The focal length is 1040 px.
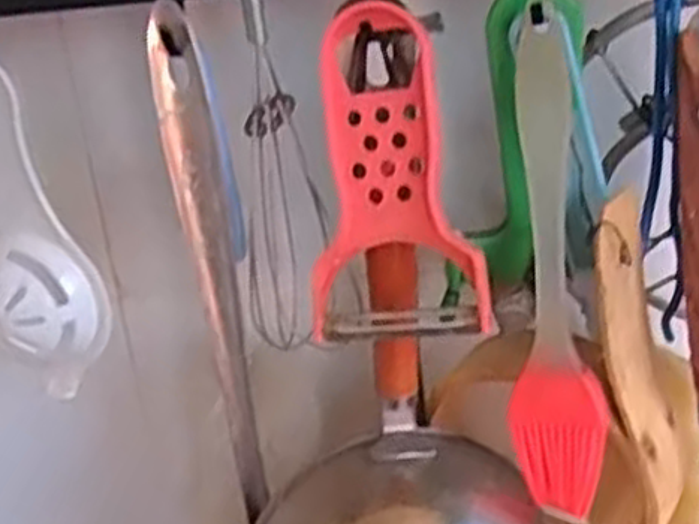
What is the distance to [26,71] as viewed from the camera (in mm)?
380

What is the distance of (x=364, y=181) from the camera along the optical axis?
31.4 cm

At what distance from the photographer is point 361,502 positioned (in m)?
0.341

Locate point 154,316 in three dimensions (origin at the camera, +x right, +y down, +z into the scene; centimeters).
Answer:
(-8.0, 2.2, 43.2)

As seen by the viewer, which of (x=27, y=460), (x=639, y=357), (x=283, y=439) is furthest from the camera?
(x=27, y=460)

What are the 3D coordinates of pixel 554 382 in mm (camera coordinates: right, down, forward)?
(65, 38, 328)

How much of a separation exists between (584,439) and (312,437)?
0.111 metres

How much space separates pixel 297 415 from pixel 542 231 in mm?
128

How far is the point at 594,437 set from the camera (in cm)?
32.9

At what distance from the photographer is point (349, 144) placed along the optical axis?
1.031 ft

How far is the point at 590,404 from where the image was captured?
326mm

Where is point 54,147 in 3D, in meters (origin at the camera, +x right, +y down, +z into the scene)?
(-0.110, -0.043, 0.395)

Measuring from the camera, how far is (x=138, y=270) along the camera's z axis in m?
0.425

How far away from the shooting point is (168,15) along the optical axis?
0.314 metres

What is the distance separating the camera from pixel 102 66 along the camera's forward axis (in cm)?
39.3

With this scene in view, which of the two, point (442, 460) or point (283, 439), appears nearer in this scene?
point (442, 460)

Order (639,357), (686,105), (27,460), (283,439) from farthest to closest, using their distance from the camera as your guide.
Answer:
(27,460), (283,439), (639,357), (686,105)

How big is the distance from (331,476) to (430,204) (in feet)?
0.336

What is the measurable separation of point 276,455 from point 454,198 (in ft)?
0.401

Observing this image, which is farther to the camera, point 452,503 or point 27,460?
point 27,460

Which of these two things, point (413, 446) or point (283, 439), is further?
point (283, 439)

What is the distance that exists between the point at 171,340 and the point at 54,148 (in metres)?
0.092

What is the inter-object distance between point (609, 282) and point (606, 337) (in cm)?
1.9
